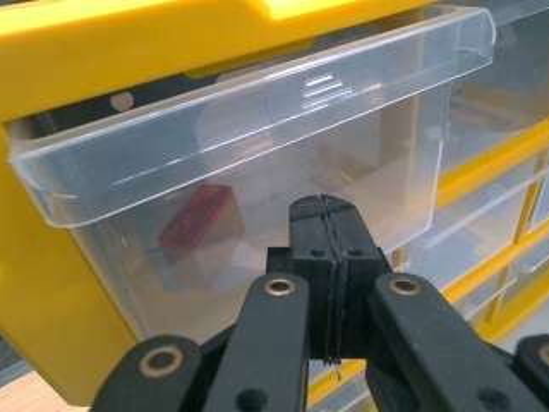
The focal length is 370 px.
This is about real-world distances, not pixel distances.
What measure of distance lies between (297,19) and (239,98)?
3.4 cm

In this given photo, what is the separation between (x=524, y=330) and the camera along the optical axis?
1.099 ft

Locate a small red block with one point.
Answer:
[199,220]

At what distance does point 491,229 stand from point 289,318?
21.6 cm

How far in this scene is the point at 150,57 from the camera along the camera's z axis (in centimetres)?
7.7

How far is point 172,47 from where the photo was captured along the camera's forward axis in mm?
78

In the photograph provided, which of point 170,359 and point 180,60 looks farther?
point 180,60

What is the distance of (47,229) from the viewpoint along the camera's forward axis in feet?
0.268

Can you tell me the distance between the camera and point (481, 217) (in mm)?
219

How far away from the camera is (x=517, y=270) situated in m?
0.269

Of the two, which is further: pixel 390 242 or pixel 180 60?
pixel 390 242

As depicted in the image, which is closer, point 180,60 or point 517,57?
point 180,60

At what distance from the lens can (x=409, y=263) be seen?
7.38 inches

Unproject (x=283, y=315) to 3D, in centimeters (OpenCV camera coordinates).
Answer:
(0.2, 1.9, 6.5)

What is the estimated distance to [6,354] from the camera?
45.43 inches

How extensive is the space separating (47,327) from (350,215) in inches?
3.23

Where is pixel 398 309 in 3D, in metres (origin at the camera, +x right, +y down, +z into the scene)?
(0.022, 0.019, 0.066)

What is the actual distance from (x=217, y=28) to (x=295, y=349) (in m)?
0.067
